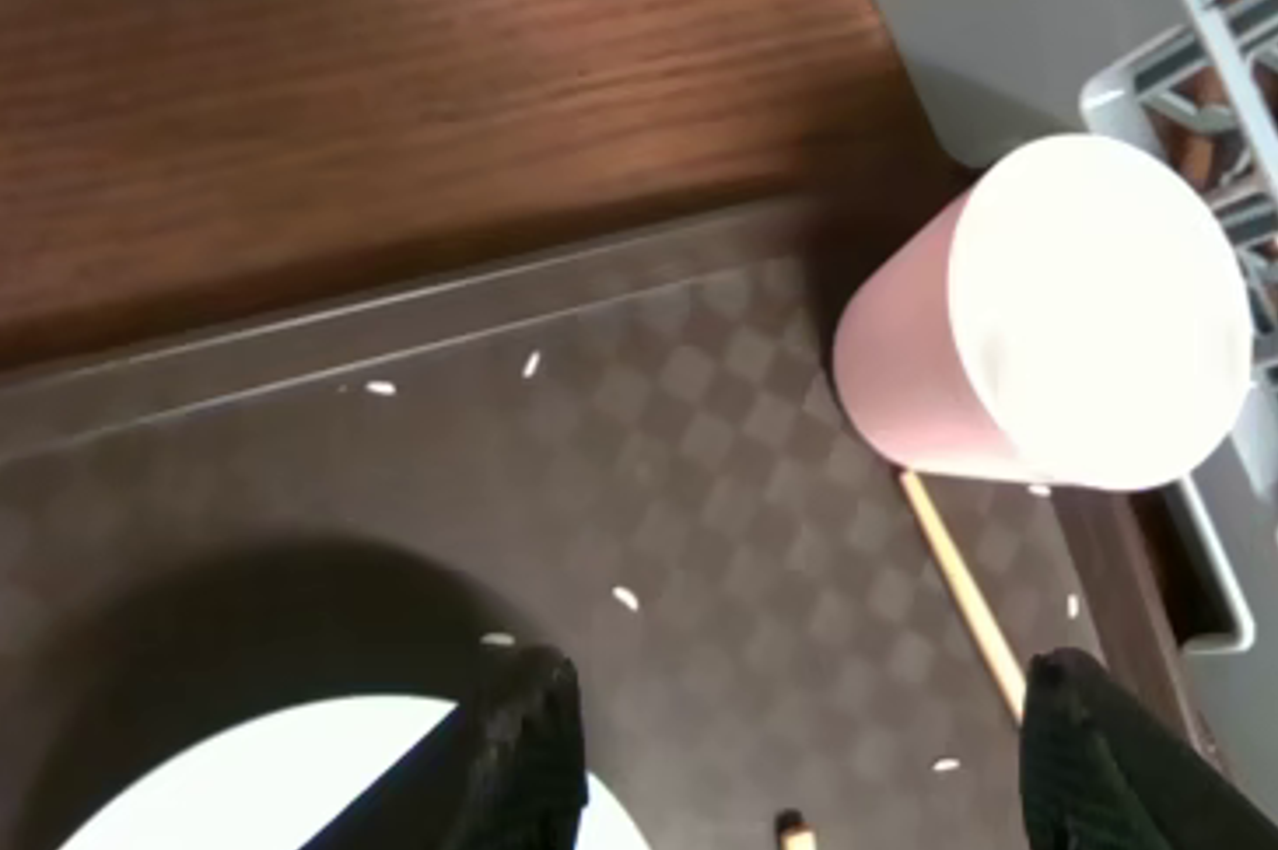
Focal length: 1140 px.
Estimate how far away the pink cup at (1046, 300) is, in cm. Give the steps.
True size ≈ 7.2 cm
Edges: (1033, 479), (1059, 137)
Apparent size = √((1059 - 1033)² + (479 - 137)²) = 343 px
Depth = focal length × true size / apparent size = 1140 × 7.2 / 343 = 23.9 cm
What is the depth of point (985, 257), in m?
0.23
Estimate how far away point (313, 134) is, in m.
0.27
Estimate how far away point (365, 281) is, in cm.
26.7
